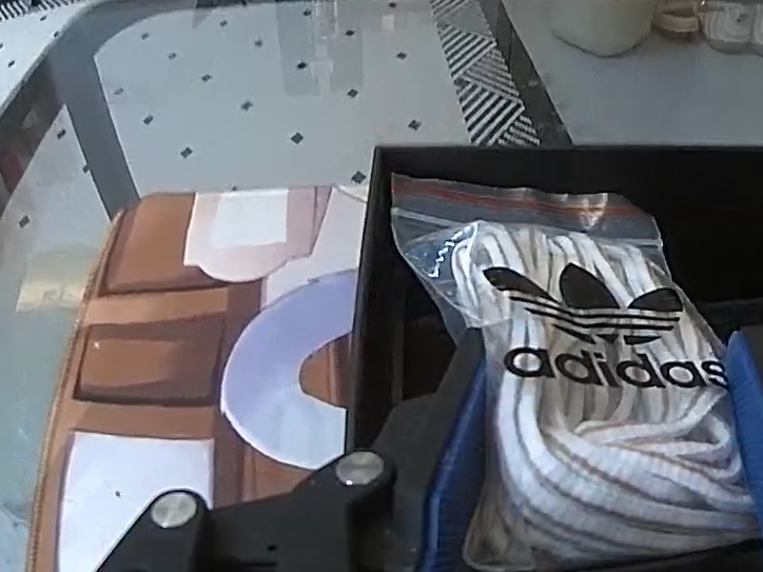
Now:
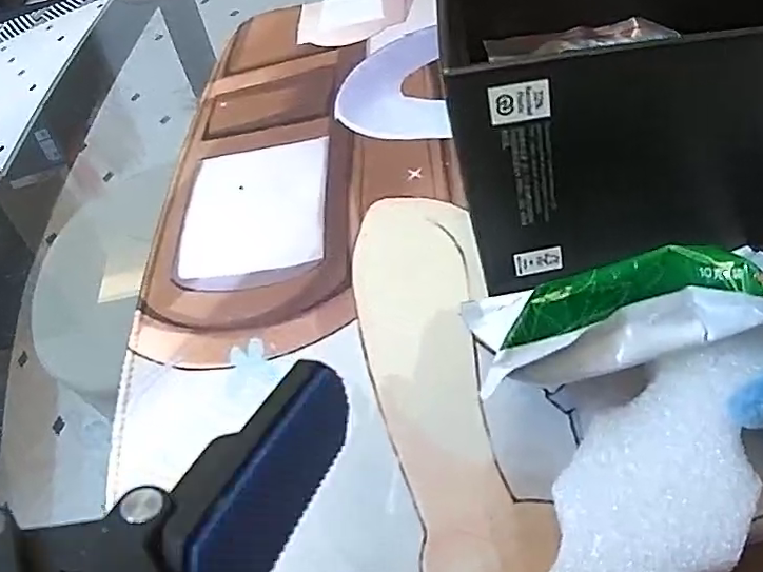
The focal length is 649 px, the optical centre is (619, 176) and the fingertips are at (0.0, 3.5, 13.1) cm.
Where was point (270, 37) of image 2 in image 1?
[154, 242]
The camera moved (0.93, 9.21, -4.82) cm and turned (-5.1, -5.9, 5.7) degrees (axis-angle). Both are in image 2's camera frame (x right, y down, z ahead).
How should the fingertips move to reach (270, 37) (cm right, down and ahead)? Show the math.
Match in image 1: (154, 242)
Lens distortion: too large to triangulate
Depth ≈ 28.0 cm
Right of the camera ≈ -17.1 cm
Down from the camera ≈ -6.8 cm
Offset = (right, down, depth) - fingertips = (-17.1, -6.8, 28.0) - (0.0, 3.5, 13.1) = (-17.1, -10.3, 14.9) cm
Is that point where the fingertips would close? no
